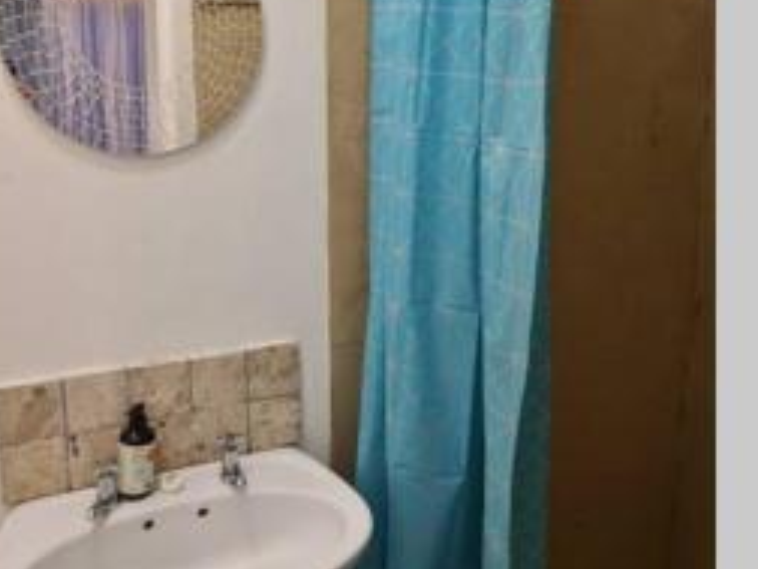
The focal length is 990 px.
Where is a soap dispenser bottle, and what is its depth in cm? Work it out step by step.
Pixel: (136, 456)
Endpoints: (136, 498), (139, 404)
Size in pixels = √((139 − 136)² + (498 − 404)²) = 94 px
Physical size ≈ 13.1 cm
Depth = focal length × physical size ÷ size in pixels = 990 × 13.1 ÷ 94 = 138.0 cm
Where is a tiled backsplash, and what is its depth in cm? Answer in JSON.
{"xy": [175, 410], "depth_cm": 145.9}
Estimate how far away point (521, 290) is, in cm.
128.8
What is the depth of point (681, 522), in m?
2.05
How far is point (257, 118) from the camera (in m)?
1.47
